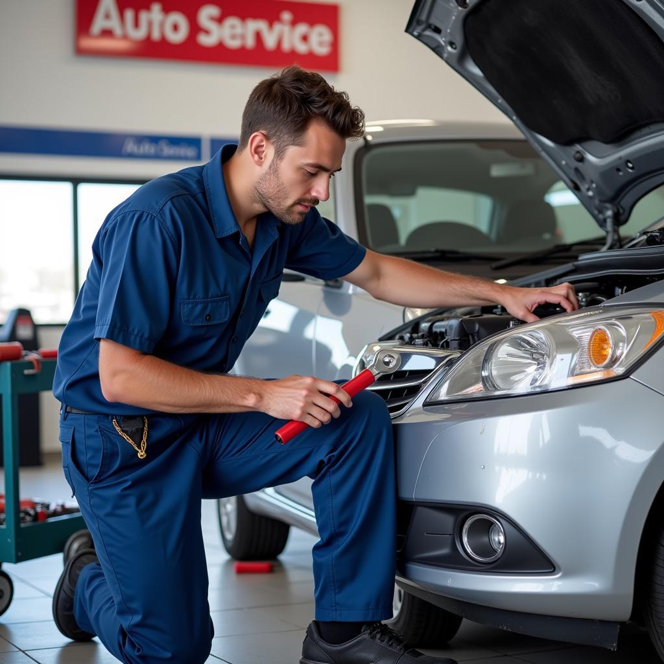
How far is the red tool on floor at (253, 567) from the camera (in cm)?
379.7
